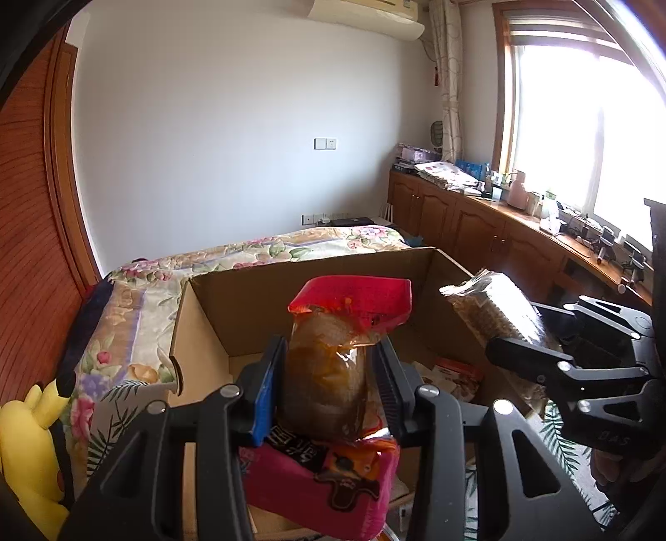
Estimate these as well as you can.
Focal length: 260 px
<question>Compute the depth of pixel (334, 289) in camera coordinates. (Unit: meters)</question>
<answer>~0.116 meters</answer>
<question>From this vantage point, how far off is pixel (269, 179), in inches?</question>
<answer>~67.6 inches</answer>
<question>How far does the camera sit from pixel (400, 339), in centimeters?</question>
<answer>~34.5 centimeters</answer>
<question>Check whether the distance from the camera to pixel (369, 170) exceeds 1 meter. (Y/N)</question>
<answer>Y</answer>
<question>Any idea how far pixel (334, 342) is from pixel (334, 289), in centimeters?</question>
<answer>~2.7 centimeters</answer>
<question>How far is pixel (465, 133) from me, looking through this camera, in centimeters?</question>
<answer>~156.2 centimeters</answer>
